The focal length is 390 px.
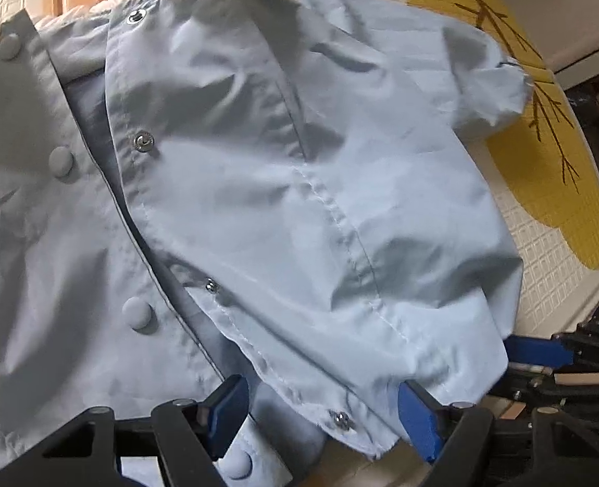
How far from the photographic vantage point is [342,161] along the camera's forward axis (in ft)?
0.68

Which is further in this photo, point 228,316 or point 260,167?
point 260,167

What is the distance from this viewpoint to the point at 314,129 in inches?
8.33

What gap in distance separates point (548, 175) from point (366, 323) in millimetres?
338

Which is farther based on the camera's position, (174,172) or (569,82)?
(569,82)

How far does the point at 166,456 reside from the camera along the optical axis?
7.4 centimetres

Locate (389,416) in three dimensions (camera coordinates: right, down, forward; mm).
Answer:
(40, 78, 159)

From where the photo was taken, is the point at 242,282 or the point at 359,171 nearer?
the point at 242,282

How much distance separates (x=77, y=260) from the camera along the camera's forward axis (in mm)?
150

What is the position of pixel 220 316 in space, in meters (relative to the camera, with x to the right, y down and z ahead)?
(-0.035, 0.031, 0.167)

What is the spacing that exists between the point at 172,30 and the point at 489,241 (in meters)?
0.20

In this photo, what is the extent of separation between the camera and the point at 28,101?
146mm

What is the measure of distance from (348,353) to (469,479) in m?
0.11

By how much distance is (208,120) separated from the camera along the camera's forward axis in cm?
19.1

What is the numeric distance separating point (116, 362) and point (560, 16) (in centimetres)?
179.8

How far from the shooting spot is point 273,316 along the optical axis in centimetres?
16.8

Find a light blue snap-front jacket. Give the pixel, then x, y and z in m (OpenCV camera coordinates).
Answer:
(302, 194), at (0.002, -0.024, 0.194)

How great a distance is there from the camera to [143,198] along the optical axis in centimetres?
17.3
